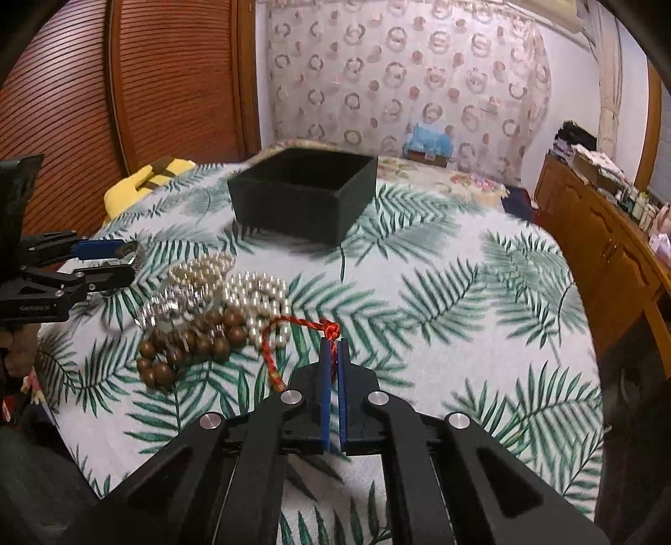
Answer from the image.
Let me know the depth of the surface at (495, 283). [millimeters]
It's 211 mm away.

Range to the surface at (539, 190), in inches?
Looks like 59.7 in.

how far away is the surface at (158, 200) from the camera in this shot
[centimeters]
35.6 cm.

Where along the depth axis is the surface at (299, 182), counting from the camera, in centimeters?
The surface at (299, 182) sits about 34.4 cm away.

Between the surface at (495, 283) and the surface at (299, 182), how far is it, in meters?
It comes to 0.281 m.

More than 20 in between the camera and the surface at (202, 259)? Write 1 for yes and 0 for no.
0

